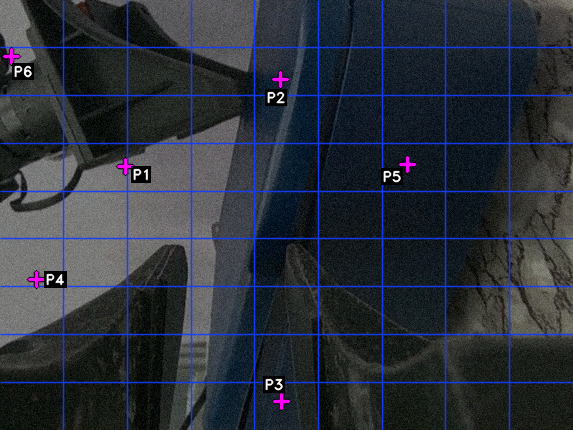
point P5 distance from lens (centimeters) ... 14.3
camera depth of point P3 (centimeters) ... 17.7
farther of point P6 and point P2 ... point P6
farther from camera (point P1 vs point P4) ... point P4
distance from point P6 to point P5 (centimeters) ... 40.4
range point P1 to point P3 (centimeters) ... 40.1
